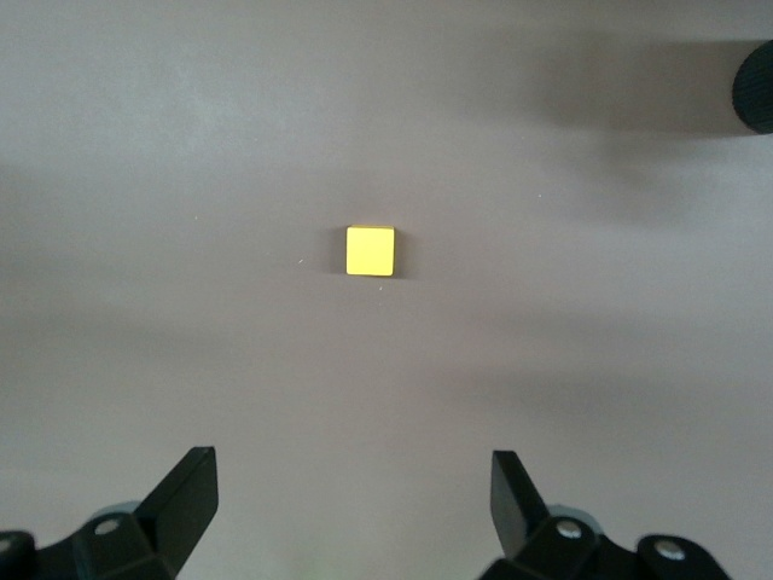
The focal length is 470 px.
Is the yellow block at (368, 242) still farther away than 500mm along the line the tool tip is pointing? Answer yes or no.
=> No.
